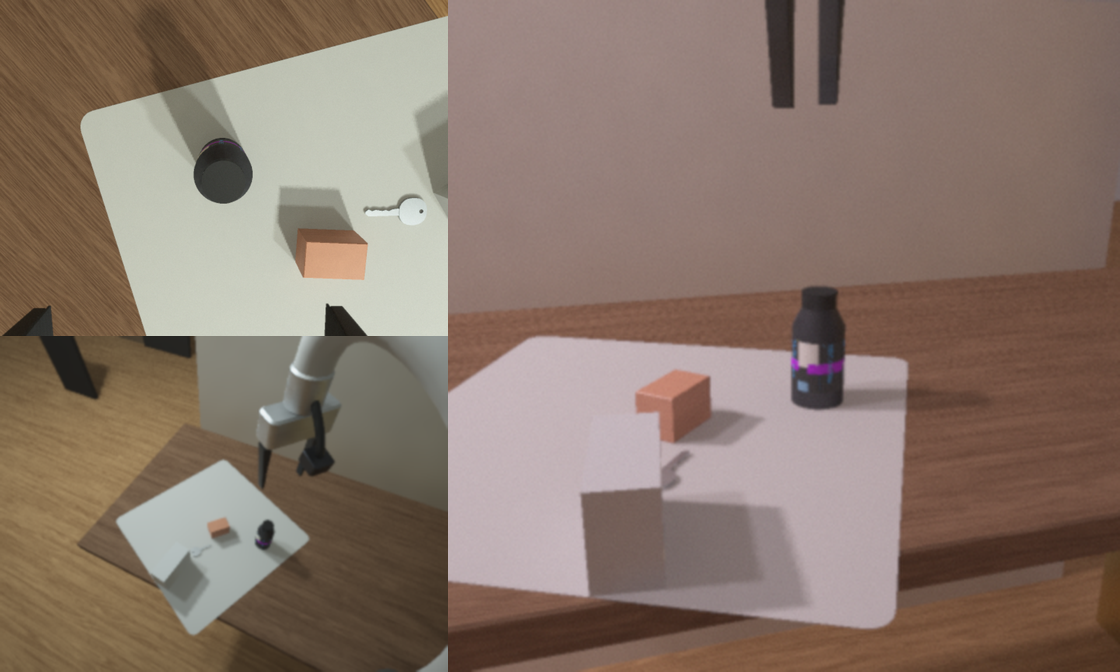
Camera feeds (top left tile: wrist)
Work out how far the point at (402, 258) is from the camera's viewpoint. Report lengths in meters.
0.38
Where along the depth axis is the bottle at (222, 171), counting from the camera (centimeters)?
26
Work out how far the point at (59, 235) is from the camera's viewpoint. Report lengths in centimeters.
37
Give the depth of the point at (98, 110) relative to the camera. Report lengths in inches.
14
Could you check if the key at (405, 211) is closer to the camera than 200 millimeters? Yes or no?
no
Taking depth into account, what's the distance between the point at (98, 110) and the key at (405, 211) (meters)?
0.30
